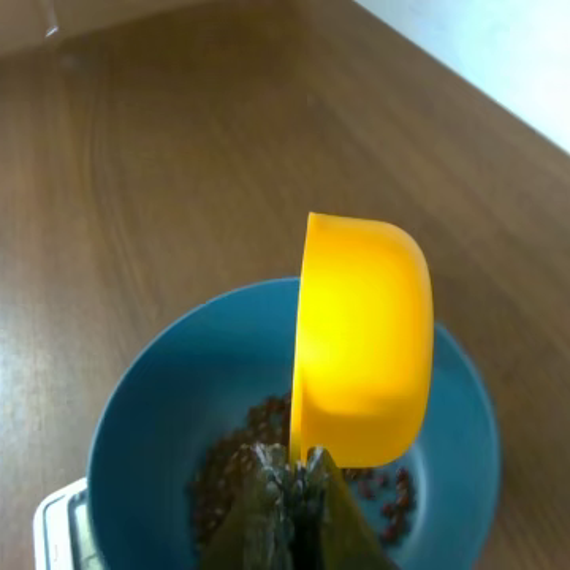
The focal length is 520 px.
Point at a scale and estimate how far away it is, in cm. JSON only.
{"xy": [62, 535], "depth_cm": 28.0}
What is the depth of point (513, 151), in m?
0.48
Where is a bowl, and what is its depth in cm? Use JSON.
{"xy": [214, 364], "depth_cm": 27.8}
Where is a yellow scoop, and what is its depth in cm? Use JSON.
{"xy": [364, 311], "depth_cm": 11.2}
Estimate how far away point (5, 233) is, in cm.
48.8
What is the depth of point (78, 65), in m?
0.72
